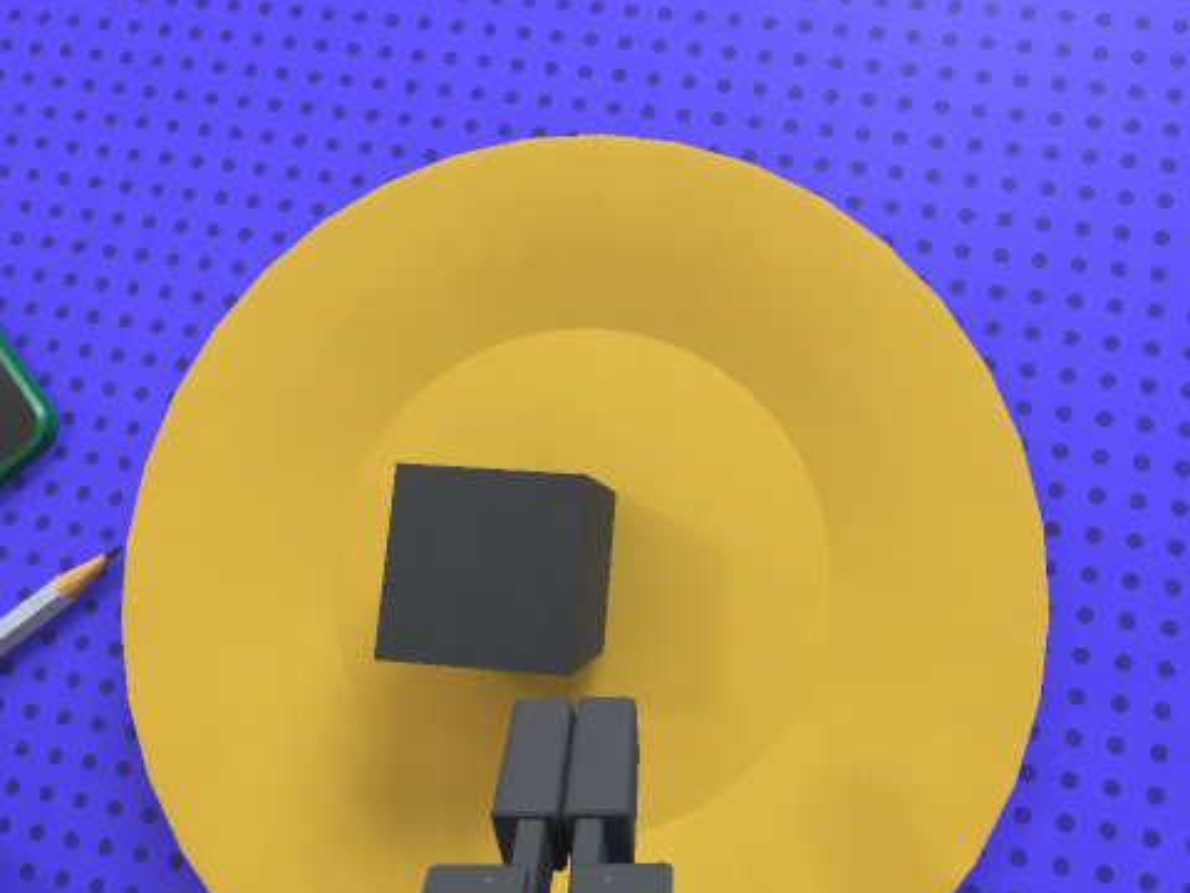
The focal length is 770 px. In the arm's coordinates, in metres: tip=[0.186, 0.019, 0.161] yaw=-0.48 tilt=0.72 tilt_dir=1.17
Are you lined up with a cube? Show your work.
Cube: at (497, 569)
Where the gripper would land if lowered vertically: (638, 663)
Gap right in the picture ≈ -0.030 m
Gap up in the picture ≈ 0.029 m
Picture right, in the arm's axes = (cos(yaw), sin(yaw)) = (cos(-0.48), sin(-0.48)) = (0.887, -0.462)
Picture up, in the arm's axes = (-sin(yaw), cos(yaw)) = (0.462, 0.887)
Move = gap right × picture right + gap up × picture up = -0.030 × (0.887, -0.462) + 0.029 × (0.462, 0.887) = (-0.013, 0.040) m
Target = tip + move = (0.186, 0.019) + (-0.013, 0.040) = (0.173, 0.059) m
Distance to move = √((-0.013)² + 0.040²) = 0.042 m
Lined up (within 0.02 m)? 0.042 ≥ 0.02, so no
